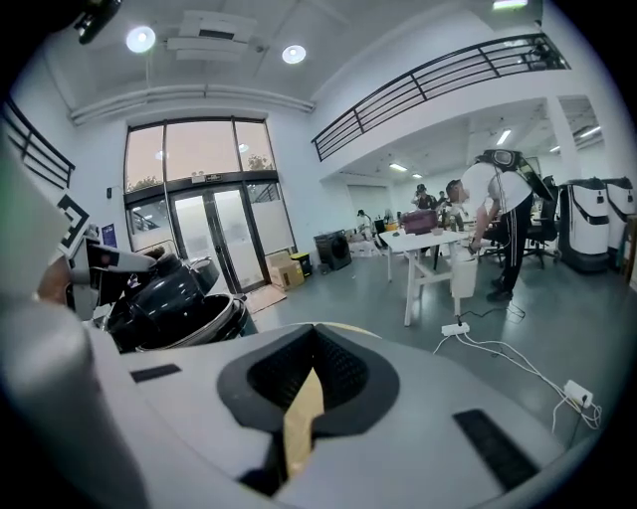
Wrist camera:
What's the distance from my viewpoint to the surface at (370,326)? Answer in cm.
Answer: About 131.8 centimeters.
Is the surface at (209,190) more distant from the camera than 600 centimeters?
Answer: No.
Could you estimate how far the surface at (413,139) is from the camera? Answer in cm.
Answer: About 240.4 centimeters.
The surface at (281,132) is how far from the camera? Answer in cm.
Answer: About 334.5 centimeters.
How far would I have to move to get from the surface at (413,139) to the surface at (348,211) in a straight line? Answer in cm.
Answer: About 278.0 centimeters.
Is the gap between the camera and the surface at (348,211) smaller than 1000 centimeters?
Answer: Yes.
